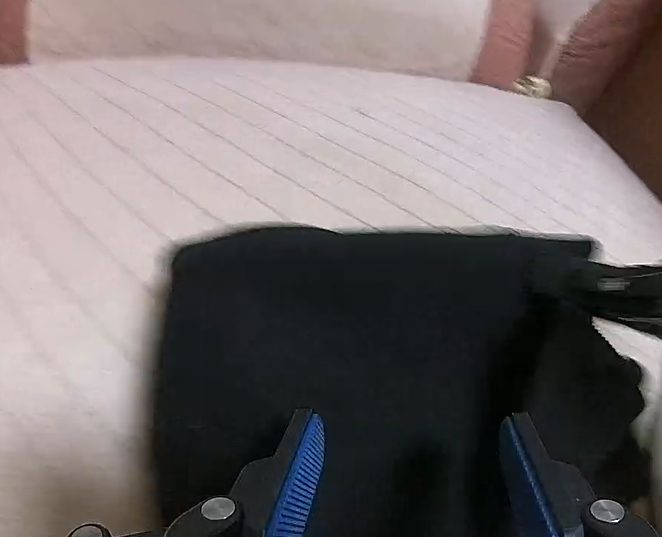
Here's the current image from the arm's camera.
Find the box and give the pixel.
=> not found
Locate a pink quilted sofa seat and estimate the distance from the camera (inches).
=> column 43, row 216, 10.6 inches
